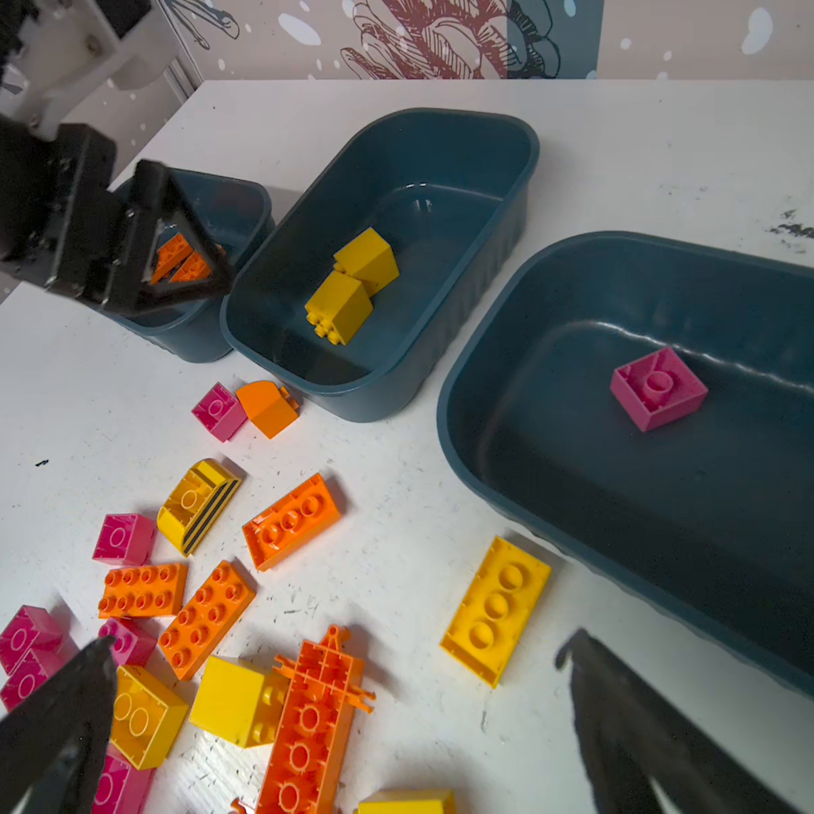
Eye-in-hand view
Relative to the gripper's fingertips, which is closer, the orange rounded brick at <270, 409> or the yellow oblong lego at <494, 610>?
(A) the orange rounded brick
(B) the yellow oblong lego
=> B
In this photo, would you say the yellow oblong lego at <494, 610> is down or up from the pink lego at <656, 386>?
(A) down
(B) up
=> A
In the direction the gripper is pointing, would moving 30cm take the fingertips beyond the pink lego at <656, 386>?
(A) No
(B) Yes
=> B
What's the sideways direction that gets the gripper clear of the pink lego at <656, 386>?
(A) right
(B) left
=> B
